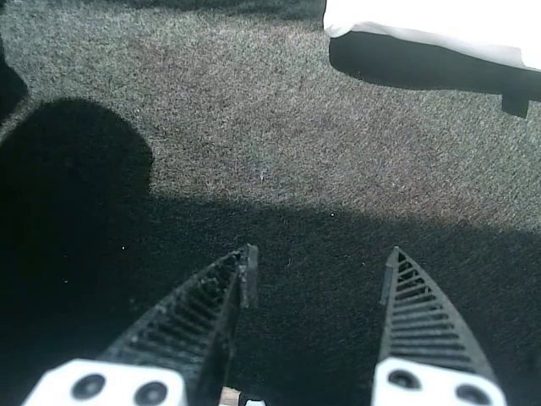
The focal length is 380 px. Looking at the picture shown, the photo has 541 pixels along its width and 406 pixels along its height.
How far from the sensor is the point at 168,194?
0.202m

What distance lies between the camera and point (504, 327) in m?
0.218

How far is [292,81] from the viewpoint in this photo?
19.3cm

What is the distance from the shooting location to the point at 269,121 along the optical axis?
0.644 ft

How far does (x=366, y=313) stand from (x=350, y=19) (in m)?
0.152

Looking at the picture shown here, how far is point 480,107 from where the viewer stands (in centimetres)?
19.8

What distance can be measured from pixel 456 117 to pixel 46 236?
0.730 ft

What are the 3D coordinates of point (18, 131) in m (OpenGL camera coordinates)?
(-0.126, 0.034, -0.195)

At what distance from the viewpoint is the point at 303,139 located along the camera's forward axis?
7.81 inches

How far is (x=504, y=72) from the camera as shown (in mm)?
195

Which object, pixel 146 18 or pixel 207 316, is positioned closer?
pixel 207 316

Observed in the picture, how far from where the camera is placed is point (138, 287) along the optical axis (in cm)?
21.0

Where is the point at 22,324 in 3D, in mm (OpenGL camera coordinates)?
(-135, -70, -213)

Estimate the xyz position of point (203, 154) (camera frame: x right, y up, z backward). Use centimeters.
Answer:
(-3.3, 2.2, -19.8)

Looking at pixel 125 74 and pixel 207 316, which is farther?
pixel 125 74

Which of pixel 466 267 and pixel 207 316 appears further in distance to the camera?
pixel 466 267

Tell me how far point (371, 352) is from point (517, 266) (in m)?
0.094

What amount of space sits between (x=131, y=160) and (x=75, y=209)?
0.131 feet

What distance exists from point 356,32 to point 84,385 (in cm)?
18.3

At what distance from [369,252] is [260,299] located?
65mm

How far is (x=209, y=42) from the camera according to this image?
18.9 centimetres
